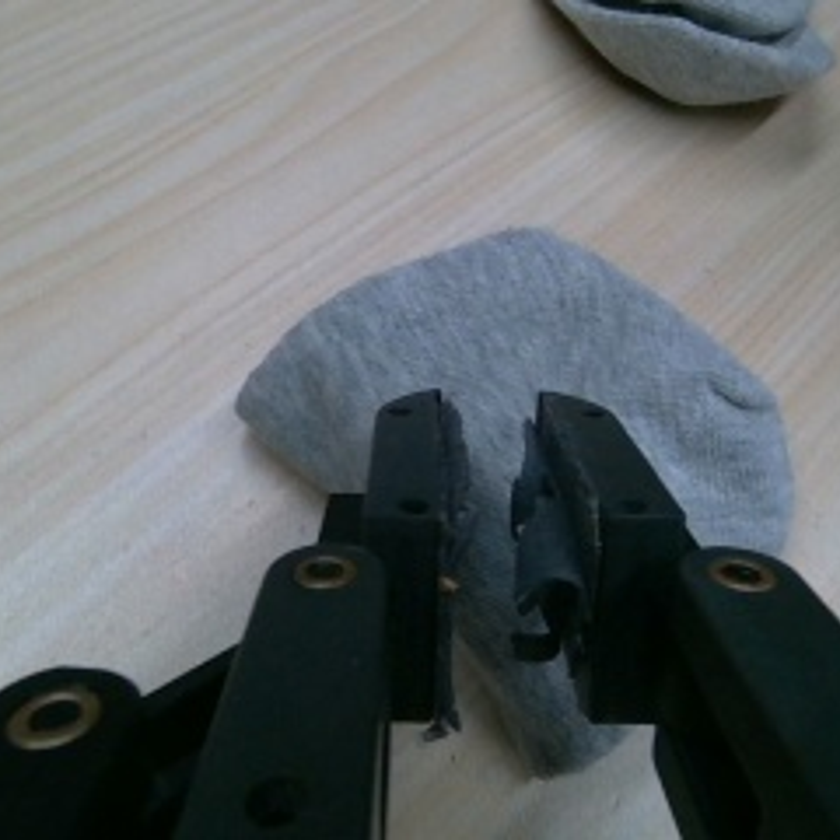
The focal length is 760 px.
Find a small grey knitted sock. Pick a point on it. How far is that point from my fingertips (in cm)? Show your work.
Where the fingertips would meet: pixel (492, 470), depth ≈ 11.4 cm
Small grey knitted sock: pixel (708, 50), depth ≈ 17.2 cm
Forward = object depth - fingertip depth = 17.2 - 11.4 = 5.8 cm
Right of the fingertips ≈ 5.5 cm
Down from the fingertips ≈ -9.2 cm
Distance = sqrt(forward^2 + right^2 + down^2) = sqrt(5.8^2 + 5.5^2 + (-9.2)^2) = 12.2 cm
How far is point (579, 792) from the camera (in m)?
0.112
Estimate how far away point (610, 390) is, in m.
0.106
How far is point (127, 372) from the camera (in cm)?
14.3
